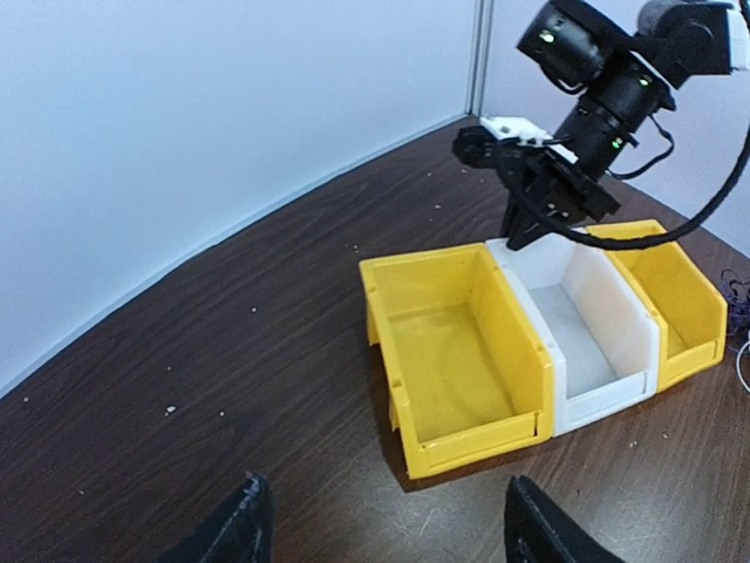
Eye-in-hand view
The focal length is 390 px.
After a pan to centre the white plastic bin at (598, 331) that stops halfway, on which side of centre does the white plastic bin at (598, 331) remain, left or right?
right
Which side of centre, left or right, is the only one the part of the white plastic bin at (598, 331) is present in?
right
